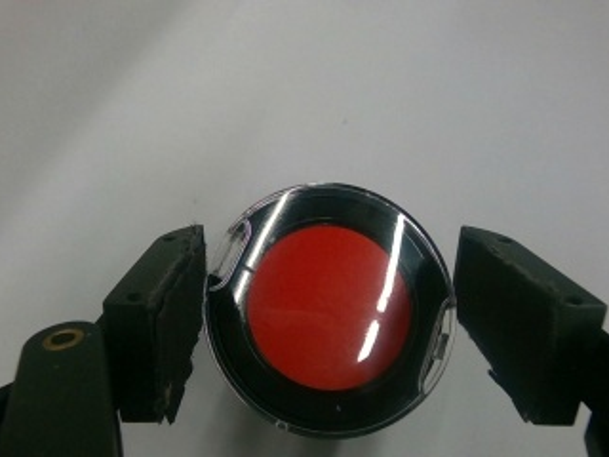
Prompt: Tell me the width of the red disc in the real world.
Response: Roughly 3.3cm.

